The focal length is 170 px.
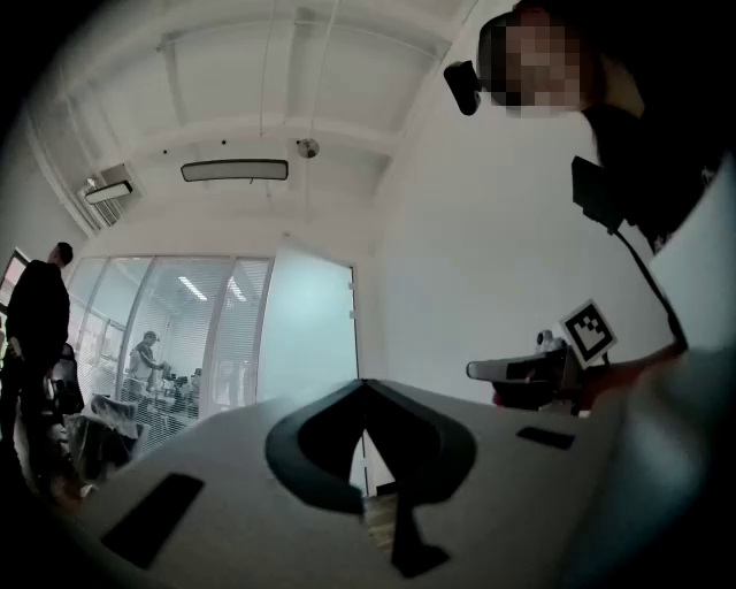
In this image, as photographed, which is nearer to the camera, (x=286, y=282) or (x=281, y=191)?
(x=286, y=282)

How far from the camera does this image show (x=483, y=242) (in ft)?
2.570

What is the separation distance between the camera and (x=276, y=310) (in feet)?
3.702

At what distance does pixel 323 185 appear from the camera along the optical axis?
2.428 metres

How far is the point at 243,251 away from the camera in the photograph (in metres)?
1.708

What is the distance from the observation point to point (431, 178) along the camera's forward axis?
1244mm

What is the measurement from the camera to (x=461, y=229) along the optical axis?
93.6 cm

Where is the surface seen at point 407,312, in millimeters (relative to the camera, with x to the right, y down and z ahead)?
(308, 144, 1362)

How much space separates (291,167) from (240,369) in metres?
2.624

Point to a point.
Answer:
[363, 387]

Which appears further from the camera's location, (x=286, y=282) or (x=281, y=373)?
(x=286, y=282)

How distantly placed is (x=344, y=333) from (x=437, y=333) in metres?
0.904

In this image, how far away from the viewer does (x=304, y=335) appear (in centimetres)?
127.2

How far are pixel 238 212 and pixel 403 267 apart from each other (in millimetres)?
2309

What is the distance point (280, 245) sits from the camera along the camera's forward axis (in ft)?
4.339

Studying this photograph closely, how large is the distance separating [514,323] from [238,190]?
3504mm

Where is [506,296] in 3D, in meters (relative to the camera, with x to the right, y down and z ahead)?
(0.603, 0.008, 0.646)

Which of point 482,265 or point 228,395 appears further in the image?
point 228,395
